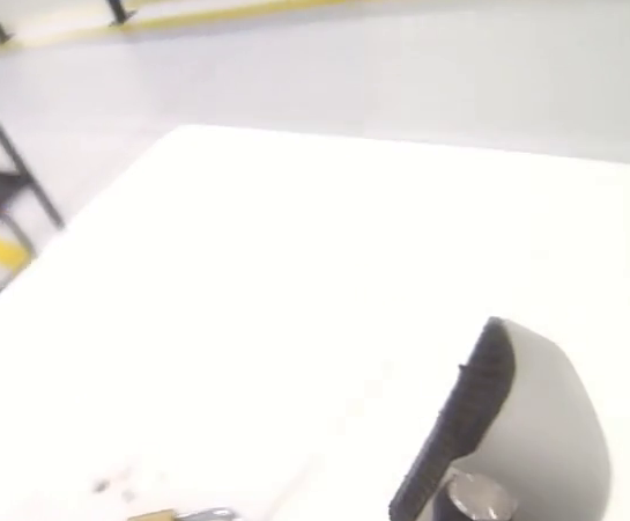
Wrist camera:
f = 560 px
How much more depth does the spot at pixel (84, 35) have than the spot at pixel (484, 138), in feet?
5.9ft
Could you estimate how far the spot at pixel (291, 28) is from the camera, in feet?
7.7ft
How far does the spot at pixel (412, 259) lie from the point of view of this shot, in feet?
1.4ft
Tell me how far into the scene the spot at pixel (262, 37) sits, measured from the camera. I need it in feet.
7.8ft
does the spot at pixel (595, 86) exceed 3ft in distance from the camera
yes
